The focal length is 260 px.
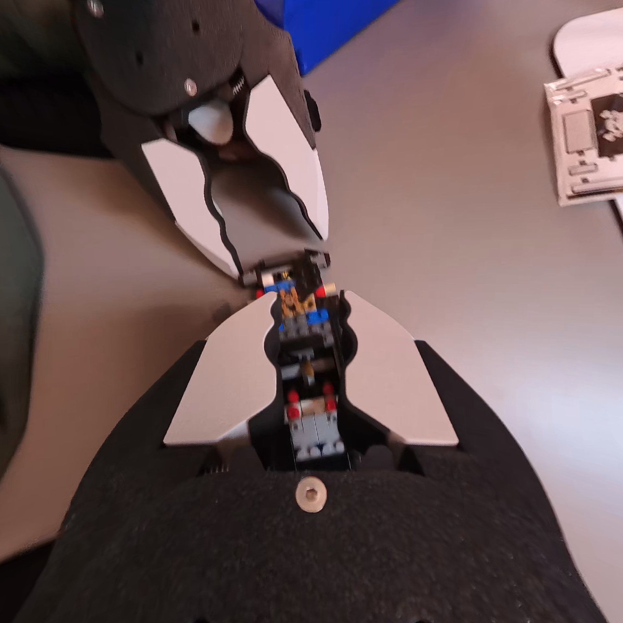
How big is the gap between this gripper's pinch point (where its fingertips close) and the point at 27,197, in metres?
0.28

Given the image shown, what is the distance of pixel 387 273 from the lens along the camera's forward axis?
19.8 cm

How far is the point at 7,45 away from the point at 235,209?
0.18 m

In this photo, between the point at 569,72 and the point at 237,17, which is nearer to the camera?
the point at 237,17

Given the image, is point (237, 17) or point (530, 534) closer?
point (530, 534)

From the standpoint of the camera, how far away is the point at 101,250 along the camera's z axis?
0.22 metres

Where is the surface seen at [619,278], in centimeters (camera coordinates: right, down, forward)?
(22.0, -2.3, 18.7)

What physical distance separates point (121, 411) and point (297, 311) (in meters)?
0.15

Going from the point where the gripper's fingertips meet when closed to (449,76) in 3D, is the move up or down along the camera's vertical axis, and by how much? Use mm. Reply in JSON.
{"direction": "up", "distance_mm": 189}

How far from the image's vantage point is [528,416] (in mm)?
177

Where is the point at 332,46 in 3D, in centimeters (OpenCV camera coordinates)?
(1.8, -22.5, 22.2)

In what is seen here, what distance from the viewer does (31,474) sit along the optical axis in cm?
19.1

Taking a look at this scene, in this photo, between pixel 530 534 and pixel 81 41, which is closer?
pixel 530 534

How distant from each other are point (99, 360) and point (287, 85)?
8.94 inches

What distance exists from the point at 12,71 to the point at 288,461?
1.164 feet

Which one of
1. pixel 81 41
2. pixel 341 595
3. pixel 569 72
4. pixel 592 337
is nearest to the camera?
pixel 341 595

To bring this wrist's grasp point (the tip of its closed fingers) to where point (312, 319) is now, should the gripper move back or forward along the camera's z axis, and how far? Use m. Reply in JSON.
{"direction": "forward", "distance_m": 0.026}

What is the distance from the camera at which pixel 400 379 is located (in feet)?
0.26

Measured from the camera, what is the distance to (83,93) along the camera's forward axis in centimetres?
21.5

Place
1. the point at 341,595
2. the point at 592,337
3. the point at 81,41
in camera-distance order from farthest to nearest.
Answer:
the point at 592,337, the point at 81,41, the point at 341,595

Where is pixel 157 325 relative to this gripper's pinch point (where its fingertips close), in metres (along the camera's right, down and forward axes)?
(-0.119, 0.019, 0.059)

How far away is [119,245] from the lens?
0.21 m

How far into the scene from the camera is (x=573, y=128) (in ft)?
0.65

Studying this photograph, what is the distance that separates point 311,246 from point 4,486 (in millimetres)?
288

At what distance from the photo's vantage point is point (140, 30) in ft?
0.39

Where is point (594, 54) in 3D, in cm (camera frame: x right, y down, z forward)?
(22.7, -20.7, 21.0)
